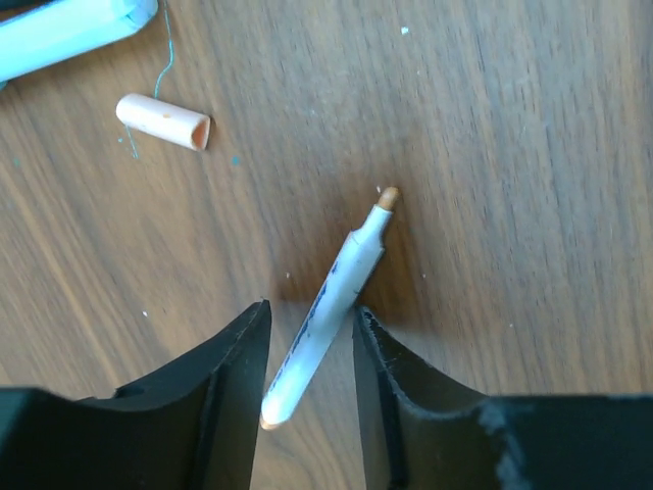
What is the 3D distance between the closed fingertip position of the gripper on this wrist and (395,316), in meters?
0.031

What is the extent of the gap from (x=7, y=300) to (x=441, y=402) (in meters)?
0.216

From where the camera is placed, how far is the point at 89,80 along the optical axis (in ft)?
0.483

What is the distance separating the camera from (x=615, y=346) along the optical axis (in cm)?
13.4

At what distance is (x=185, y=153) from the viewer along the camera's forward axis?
148 mm

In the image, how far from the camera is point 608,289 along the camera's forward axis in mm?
129

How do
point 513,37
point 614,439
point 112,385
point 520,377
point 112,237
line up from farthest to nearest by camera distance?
point 112,385, point 112,237, point 520,377, point 513,37, point 614,439

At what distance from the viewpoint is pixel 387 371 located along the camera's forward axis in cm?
8.5

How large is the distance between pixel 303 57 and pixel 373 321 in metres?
0.087

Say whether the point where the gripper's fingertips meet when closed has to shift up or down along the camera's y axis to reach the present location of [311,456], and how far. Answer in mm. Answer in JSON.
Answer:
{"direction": "down", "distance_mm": 70}

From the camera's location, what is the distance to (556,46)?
0.113m

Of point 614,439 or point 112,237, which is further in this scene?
point 112,237

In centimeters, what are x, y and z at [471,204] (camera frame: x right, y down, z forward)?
(4.6, -1.4, 13.1)

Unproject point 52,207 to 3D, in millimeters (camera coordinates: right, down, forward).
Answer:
(-120, -17, 168)

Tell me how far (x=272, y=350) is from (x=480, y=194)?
0.332 ft

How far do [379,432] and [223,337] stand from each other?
0.166 ft

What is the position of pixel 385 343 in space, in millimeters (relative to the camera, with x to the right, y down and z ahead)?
(13, 24, 102)

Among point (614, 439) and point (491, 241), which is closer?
point (614, 439)

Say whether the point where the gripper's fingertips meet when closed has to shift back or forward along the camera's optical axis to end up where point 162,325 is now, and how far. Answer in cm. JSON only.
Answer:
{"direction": "forward", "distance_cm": 2.6}

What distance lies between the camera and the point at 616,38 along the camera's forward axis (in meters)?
0.109

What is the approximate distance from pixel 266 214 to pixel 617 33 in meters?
0.120

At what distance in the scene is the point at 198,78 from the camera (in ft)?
0.452

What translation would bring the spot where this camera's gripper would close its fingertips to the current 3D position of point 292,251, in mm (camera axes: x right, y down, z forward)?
(-7, -23, 2)

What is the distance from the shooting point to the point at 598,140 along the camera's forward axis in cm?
11.7

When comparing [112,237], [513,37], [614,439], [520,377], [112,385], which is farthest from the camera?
[112,385]

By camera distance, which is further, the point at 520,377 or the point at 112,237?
the point at 112,237

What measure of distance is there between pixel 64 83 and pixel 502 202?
0.166 metres
